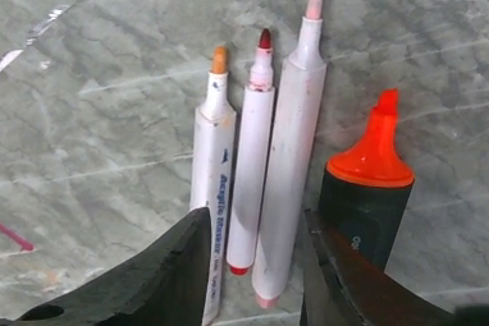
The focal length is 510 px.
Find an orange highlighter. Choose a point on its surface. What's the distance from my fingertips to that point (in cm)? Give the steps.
Where the fingertips would meet: at (254, 222), depth ≈ 14.9 cm
Orange highlighter: at (366, 182), depth ≈ 15.0 cm
Forward = object depth - fingertip depth = 15.0 - 14.9 = 0.1 cm
Right of the fingertips ≈ 3.3 cm
Down from the fingertips ≈ -1.2 cm
Total distance = √(forward² + right² + down²) = √(0.1² + 3.3² + (-1.2)²) = 3.5 cm
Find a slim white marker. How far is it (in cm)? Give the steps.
Location: (301, 82)
Edge pixels: (272, 145), (310, 152)
Size in pixels = √((310 - 272)² + (152 - 145)²) = 39 px
True size ≈ 1.2 cm
Distance = focal length · true size / size in pixels = 510 · 1.2 / 39 = 15.7 cm
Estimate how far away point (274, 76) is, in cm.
15.4
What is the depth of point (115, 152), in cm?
17.1
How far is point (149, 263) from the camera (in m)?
0.101
